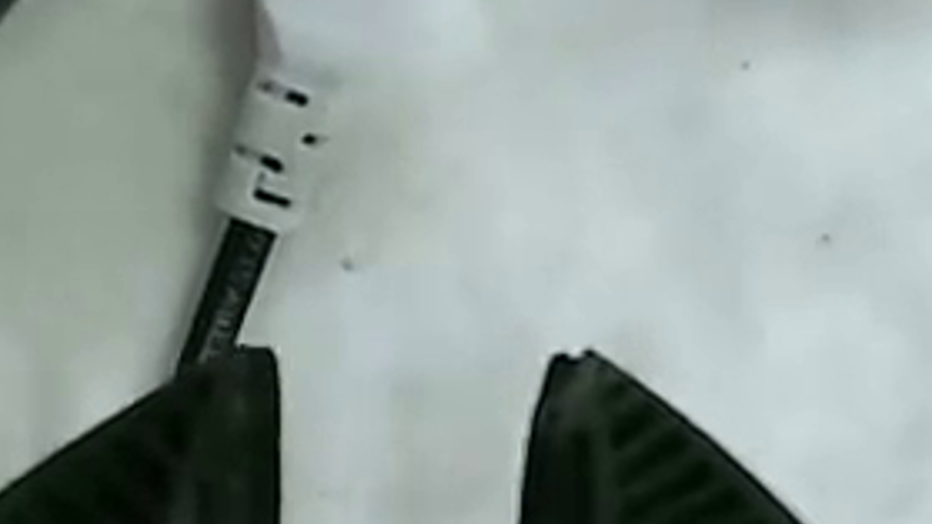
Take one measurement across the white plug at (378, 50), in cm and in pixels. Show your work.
Real span ≈ 2.0 cm
Edge pixels: (257, 33), (449, 60)
Span in pixels = √((449 − 257)² + (60 − 33)²) = 194 px
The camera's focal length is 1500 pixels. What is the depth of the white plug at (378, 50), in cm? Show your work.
Distance from the camera = focal length × real span / span in pixels = 1500 × 2.0 / 194 = 15.5 cm
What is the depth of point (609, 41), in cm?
15.7
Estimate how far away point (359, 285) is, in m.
0.163
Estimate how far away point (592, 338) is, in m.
0.162
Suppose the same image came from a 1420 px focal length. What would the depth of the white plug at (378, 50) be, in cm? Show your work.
Distance from the camera = focal length × real span / span in pixels = 1420 × 2.0 / 194 = 14.6 cm
